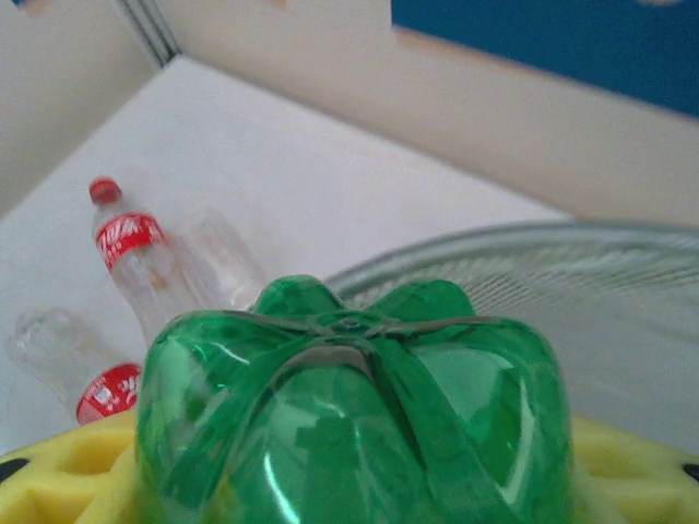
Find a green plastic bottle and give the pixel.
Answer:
[350, 404]

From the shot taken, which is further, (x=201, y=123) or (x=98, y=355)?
(x=201, y=123)

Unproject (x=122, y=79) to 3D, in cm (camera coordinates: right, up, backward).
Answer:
(-32.7, 26.7, -62.0)

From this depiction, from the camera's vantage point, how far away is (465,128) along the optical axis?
0.433m

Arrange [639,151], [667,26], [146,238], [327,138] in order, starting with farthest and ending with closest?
[327,138] > [146,238] > [639,151] > [667,26]

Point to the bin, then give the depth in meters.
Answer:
(524, 250), 0.126 meters

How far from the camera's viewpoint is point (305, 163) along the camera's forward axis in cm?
49.1

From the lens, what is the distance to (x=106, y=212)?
19.00 inches

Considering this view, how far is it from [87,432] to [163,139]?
0.539 metres

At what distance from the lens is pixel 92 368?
40.9 centimetres

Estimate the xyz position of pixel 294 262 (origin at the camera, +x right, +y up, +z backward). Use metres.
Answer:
(-0.054, 0.000, -0.436)

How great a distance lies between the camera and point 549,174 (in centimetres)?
41.6

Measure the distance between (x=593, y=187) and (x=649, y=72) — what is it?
0.412ft

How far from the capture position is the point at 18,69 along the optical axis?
511mm

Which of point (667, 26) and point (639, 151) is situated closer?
point (667, 26)

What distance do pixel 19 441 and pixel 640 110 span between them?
1.946 ft

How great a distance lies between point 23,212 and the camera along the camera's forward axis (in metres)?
0.520

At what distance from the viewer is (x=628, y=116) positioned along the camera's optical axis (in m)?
0.320

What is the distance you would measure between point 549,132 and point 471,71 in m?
0.088
